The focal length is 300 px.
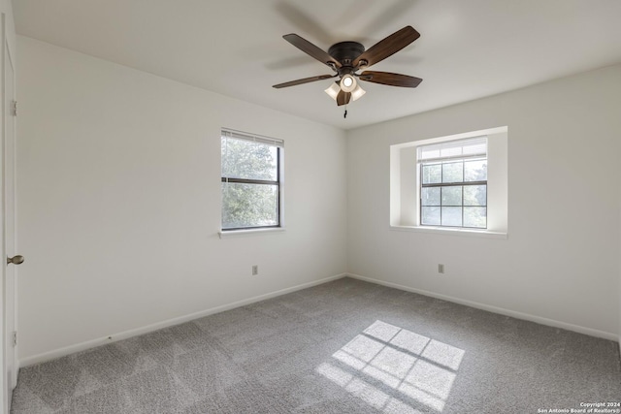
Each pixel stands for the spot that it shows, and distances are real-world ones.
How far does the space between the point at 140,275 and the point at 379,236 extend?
3098 millimetres

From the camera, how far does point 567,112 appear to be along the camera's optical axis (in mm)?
2861

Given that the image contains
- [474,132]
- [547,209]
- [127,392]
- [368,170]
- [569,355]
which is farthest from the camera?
[368,170]

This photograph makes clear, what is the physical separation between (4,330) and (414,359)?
8.48 ft

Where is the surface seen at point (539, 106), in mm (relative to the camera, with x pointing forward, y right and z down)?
(3021, 2283, -1008)

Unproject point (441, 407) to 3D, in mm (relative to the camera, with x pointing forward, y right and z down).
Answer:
(1814, 789, 1205)

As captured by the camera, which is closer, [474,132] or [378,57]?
[378,57]

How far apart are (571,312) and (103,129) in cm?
457

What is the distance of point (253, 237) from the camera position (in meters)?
3.69

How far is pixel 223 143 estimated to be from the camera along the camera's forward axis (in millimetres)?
3465

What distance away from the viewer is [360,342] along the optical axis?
8.66 ft

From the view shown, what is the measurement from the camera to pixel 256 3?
183cm

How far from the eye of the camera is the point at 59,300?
2.38 metres

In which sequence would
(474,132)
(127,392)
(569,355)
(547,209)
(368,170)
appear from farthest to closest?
(368,170)
(474,132)
(547,209)
(569,355)
(127,392)

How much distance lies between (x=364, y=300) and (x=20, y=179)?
11.4 ft

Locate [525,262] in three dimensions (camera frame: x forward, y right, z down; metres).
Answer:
(3.15, 2.24, 0.58)

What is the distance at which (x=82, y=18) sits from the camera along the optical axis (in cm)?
200

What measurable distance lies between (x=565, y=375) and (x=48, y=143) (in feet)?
13.6

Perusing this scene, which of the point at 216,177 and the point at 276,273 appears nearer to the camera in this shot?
the point at 216,177

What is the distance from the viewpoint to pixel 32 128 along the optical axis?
88.4 inches

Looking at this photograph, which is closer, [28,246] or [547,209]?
[28,246]

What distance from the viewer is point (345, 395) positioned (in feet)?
6.34

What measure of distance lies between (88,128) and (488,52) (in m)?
3.28
